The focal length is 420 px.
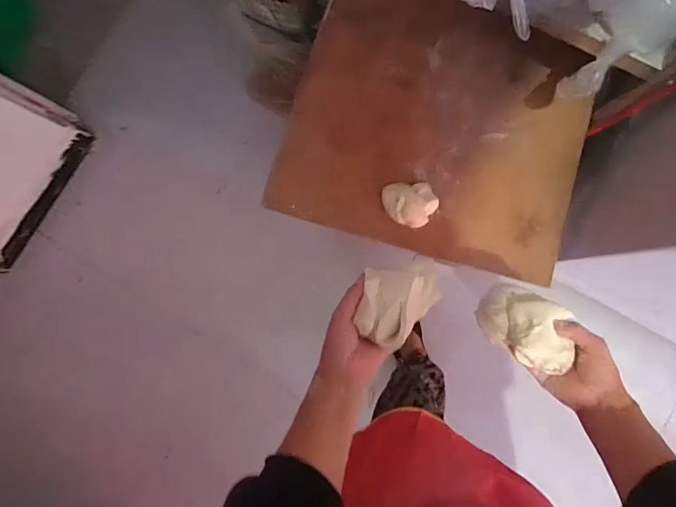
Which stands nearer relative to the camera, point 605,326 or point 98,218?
point 605,326

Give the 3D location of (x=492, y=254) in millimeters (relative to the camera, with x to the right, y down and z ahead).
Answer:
(308, 3, 803)

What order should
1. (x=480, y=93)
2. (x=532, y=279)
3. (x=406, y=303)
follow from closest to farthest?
1. (x=406, y=303)
2. (x=532, y=279)
3. (x=480, y=93)

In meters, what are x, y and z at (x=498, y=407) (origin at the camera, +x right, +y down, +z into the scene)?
(0.418, 0.398, 1.043)

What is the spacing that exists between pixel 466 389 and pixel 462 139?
2.049ft

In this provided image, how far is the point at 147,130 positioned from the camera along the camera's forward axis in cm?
147.8

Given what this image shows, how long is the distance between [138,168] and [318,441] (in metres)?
1.328

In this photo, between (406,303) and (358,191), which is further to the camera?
(358,191)

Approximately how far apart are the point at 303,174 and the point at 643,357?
1.055m

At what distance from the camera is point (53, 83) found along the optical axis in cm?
131.4

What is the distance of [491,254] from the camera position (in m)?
0.802

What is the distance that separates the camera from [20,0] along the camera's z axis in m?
1.299

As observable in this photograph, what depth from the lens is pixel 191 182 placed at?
5.313ft

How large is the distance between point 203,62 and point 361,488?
1527mm

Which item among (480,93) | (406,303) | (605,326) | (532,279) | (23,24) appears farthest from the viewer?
(23,24)

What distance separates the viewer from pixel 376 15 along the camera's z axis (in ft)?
2.952

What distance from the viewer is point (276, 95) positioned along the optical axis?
116.0 cm

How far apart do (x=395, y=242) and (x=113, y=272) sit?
1.009 m

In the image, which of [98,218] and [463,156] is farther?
[98,218]

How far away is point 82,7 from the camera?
1.328 m

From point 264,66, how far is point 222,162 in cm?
64.5

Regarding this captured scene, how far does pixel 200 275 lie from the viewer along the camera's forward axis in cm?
163.9

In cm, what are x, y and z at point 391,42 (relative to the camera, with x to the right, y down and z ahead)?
(11.9, -45.8, 89.9)
